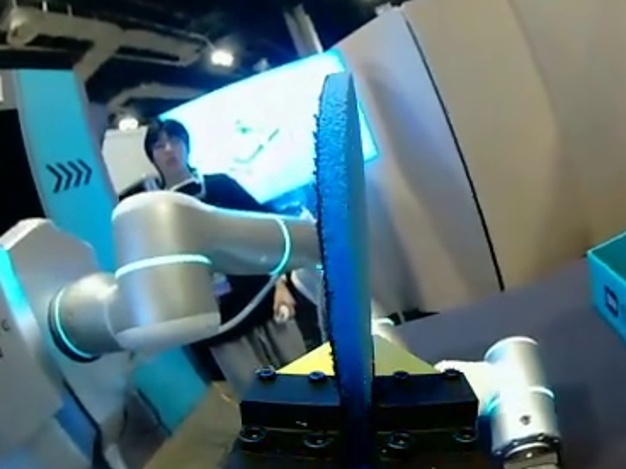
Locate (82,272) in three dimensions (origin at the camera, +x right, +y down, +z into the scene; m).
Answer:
(-0.408, 0.074, 0.534)

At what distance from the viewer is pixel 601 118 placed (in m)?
1.48

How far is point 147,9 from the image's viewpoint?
3119 millimetres

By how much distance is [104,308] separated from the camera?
0.40 meters

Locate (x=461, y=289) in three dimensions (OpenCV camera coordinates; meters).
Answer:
(0.888, 0.348, 2.015)

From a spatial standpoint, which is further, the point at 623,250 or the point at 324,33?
the point at 324,33

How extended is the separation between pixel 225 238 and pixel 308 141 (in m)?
1.45

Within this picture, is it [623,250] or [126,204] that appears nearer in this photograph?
[126,204]

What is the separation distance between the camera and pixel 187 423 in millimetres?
2255

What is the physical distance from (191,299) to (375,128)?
176.4cm

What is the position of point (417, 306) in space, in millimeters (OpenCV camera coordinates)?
(697, 499, 2322)

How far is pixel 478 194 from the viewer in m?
1.70

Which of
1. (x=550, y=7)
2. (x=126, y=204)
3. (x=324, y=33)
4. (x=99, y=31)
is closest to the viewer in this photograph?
(x=126, y=204)

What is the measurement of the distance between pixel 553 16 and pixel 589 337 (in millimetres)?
1865

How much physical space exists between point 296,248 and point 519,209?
1.60m

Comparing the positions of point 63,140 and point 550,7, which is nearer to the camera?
point 550,7

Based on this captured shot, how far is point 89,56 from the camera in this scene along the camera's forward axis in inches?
124.80

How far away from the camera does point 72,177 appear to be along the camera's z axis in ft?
6.93

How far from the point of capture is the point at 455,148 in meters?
1.67

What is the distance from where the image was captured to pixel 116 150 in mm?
2571

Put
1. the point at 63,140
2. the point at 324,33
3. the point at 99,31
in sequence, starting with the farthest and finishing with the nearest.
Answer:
the point at 324,33 > the point at 99,31 > the point at 63,140

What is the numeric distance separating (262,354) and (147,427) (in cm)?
139.8

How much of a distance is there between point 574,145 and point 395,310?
64.13 inches
